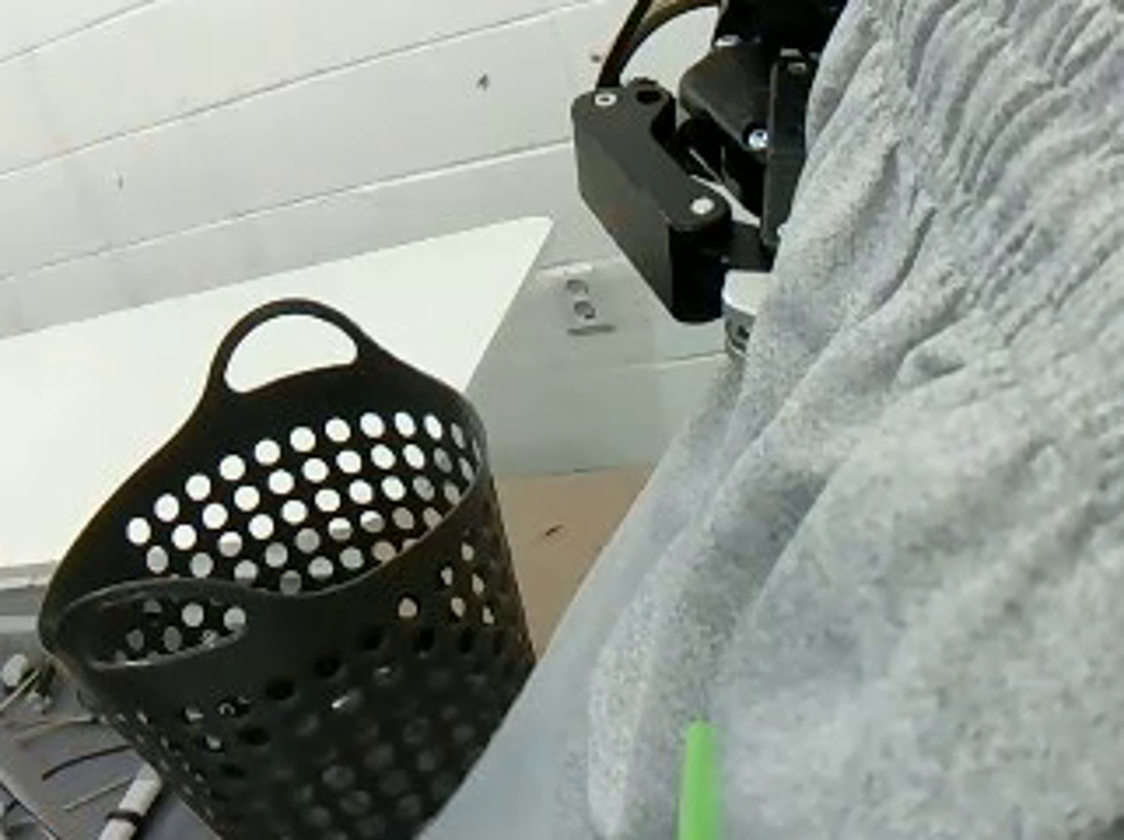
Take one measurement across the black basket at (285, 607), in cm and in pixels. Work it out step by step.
Physical size ≈ 24.3 cm
Edge pixels: (175, 789), (460, 399)
Size in pixels = √((460 - 175)² + (789 - 399)²) = 483 px
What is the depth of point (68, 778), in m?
2.229
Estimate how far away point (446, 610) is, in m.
0.556
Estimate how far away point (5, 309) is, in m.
2.347
